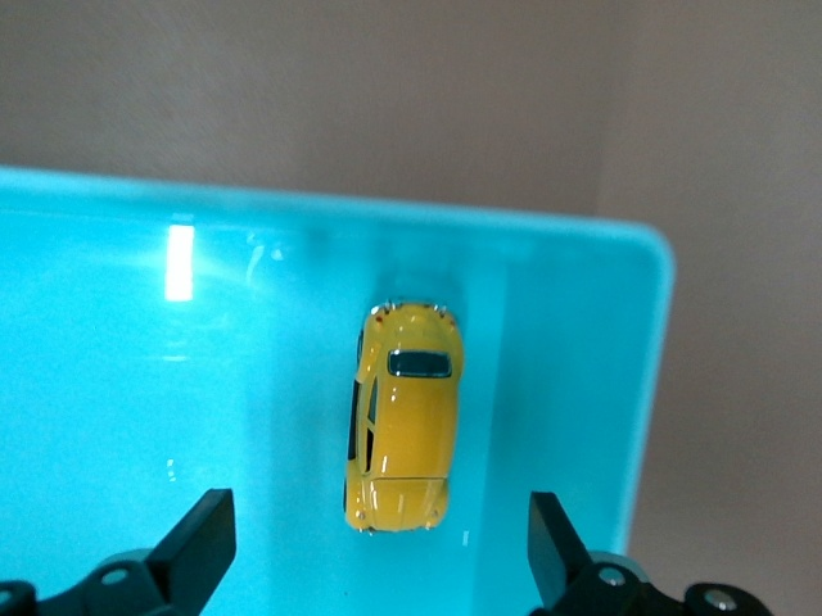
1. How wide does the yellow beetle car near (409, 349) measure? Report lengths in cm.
Looks like 4.0 centimeters.
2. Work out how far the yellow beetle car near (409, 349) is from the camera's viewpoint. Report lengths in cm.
Roughly 17.8 centimeters.
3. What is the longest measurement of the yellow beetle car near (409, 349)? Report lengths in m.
close to 0.088 meters
